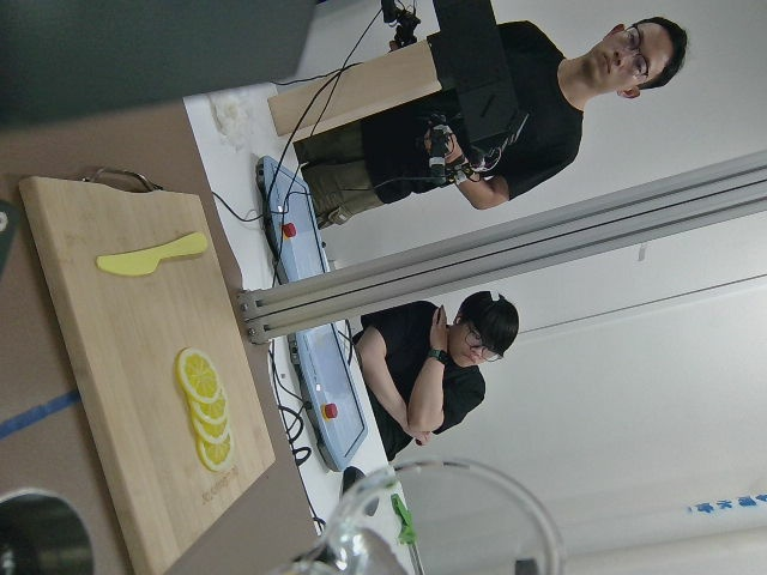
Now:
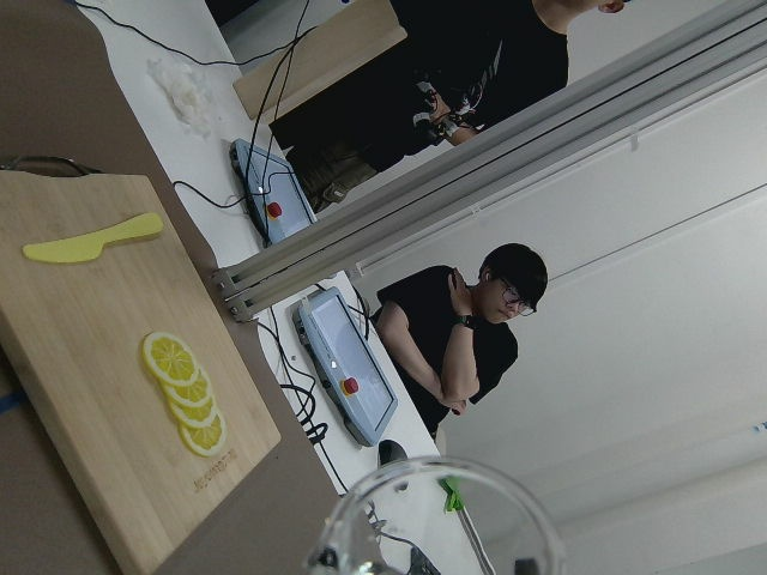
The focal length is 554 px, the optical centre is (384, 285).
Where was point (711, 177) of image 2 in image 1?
[688, 265]
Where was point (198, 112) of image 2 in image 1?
[236, 125]
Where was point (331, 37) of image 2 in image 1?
[371, 77]
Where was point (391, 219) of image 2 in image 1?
[416, 280]
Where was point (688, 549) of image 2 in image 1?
out of view
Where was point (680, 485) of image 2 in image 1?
[609, 551]
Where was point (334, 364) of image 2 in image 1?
[319, 387]
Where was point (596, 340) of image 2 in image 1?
[555, 397]
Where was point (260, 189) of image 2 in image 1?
[279, 208]
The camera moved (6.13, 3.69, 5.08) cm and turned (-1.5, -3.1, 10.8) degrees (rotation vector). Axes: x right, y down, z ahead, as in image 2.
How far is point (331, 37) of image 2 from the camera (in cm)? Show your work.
Match in image 1: (371, 77)
Lens distortion: small
With the camera's turn undone = (371, 77) rotated by (1.5, 3.1, -10.8) degrees = (360, 64)
Disparity in x = 360 - 331 = 29 px
Pixels from centre = 360 - 384 = -24 px
Depth = (focal length * move right - pixels from centre * move ahead) / disparity = (554 * 6.13 - (-24) * 5.08) / 29 = (3396.02 - (-121.92)) / 29 = 3517.94 / 29 = 121.3 cm
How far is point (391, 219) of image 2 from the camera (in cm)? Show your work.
Match in image 1: (416, 280)
Lens distortion: small
With the camera's turn undone = (416, 280) rotated by (1.5, 3.1, -10.8) degrees = (443, 257)
Disparity in x = 443 - 391 = 52 px
Pixels from centre = 443 - 384 = 59 px
Depth = (focal length * move right - pixels from centre * move ahead) / disparity = (554 * 6.13 - 59 * 5.08) / 52 = (3396.02 - 299.72) / 52 = 3096.3 / 52 = 59.5 cm
